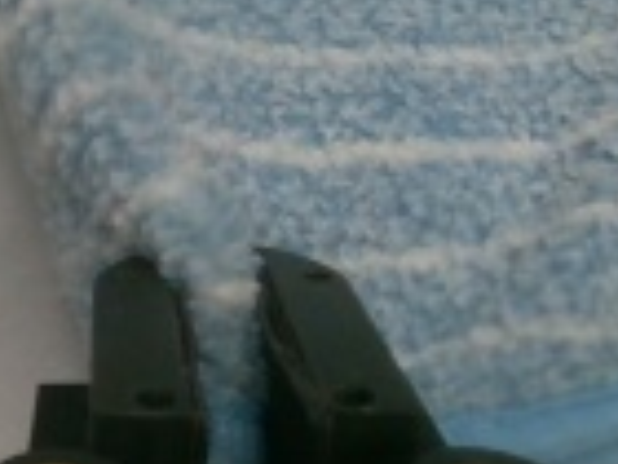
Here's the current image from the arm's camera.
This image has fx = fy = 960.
From where this photo was taken, how far away is the spot at pixel (390,417)? 2.8 inches
Is the spot at pixel (33,249) less than 2 inches out from the lens? nope
I'd like to know the distance between the spot at pixel (236,77) and the cloth at (501,81). 1.5 inches
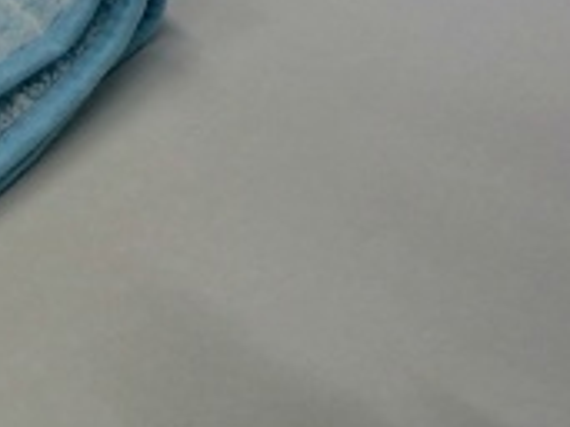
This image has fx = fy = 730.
From where this photo was taken, how far away is the spot at pixel (75,328)? 6.0 inches
Is the spot at pixel (505,318) less than 8.2 inches out from the lens? yep
I'd like to know the distance between the spot at pixel (75,328) and the spot at pixel (445,255). 3.2 inches
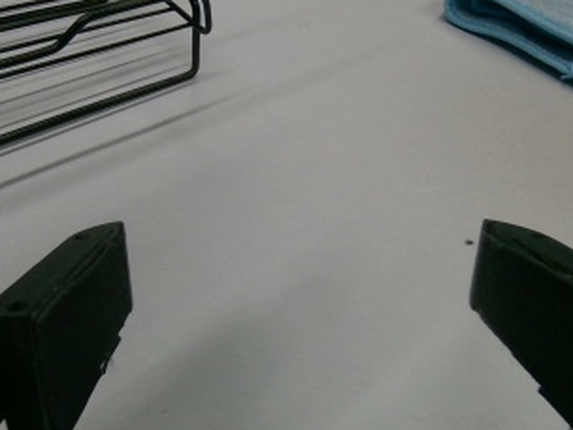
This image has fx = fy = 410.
From where this photo was taken, how far away is the cloth at (564,33)? 10.7 inches
Is the rack at (17,55) less than 7 inches out from the lens? nope
I'd like to know the distance between the rack at (17,55) and the spot at pixel (368,153). 7.8 inches
